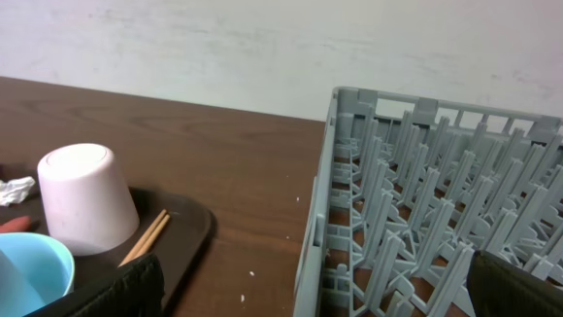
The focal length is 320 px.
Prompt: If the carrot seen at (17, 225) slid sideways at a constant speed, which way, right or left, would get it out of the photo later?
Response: Right.

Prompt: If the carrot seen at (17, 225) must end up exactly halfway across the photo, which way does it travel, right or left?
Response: Right.

